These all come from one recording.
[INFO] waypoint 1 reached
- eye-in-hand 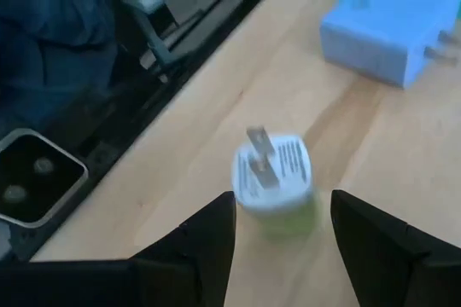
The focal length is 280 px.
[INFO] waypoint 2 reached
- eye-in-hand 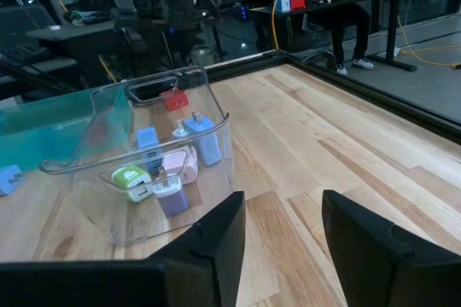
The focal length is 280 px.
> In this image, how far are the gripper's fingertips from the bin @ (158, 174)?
0.195 m
